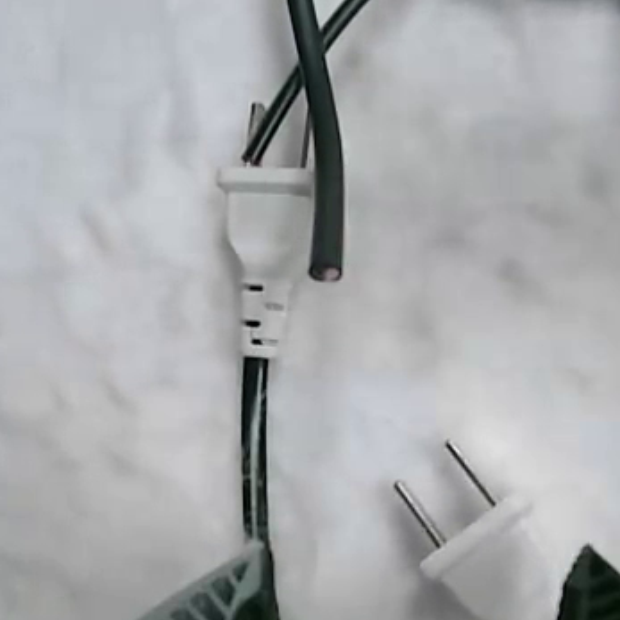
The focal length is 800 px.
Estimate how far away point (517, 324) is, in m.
0.15
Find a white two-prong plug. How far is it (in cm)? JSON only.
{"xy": [502, 567], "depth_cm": 14.9}
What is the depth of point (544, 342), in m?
0.15
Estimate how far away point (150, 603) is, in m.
0.17
